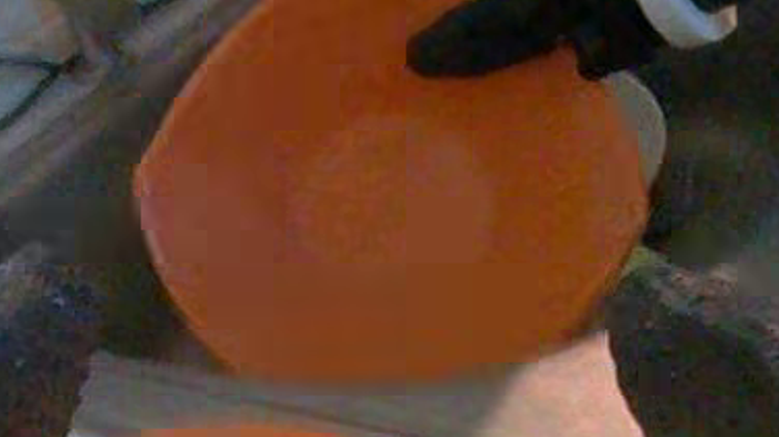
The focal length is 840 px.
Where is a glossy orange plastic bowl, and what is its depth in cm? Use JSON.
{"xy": [353, 218], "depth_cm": 39.7}
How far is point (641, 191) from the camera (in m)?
0.302
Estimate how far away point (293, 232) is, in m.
0.405
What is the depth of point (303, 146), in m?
0.403
